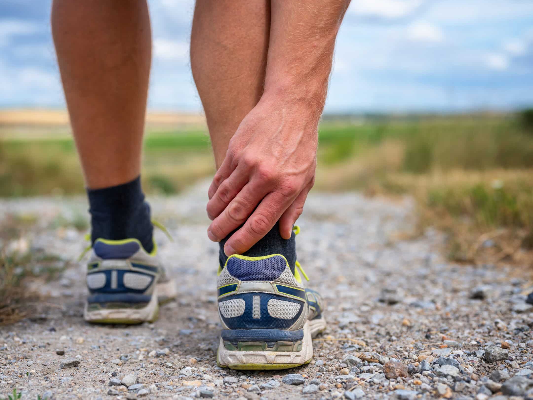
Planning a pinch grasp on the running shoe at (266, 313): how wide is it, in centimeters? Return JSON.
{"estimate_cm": 10.2}

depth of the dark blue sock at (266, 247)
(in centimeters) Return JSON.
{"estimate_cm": 59.7}

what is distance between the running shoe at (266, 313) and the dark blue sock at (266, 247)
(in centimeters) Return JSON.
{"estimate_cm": 6.0}

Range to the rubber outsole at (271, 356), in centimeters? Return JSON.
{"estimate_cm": 57.2}

